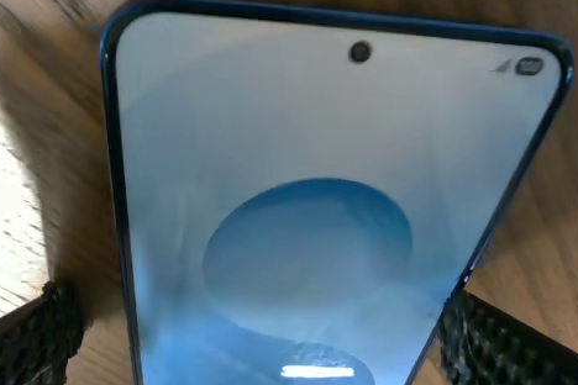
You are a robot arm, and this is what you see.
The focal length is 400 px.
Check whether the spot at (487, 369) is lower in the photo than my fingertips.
yes

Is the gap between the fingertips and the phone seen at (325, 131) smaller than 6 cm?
yes

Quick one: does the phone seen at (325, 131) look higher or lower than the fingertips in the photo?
higher

